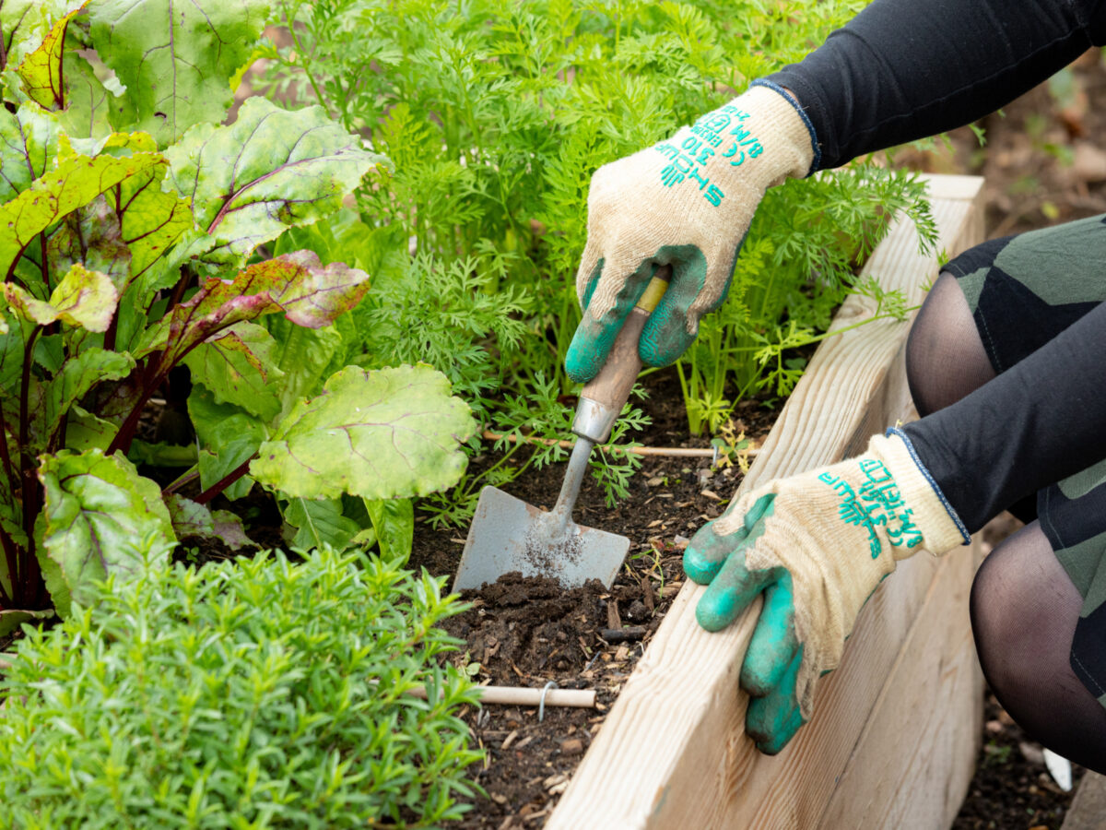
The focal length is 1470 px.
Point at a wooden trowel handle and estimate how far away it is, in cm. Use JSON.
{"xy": [619, 363], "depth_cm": 92.4}
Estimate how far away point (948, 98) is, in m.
0.972
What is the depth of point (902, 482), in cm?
85.3
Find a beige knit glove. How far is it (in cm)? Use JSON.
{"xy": [814, 566], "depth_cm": 83.2}
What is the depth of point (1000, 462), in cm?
84.6
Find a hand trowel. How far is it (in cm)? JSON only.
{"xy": [555, 529], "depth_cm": 94.9}
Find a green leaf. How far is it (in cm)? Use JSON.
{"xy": [255, 300], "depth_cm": 83.5}
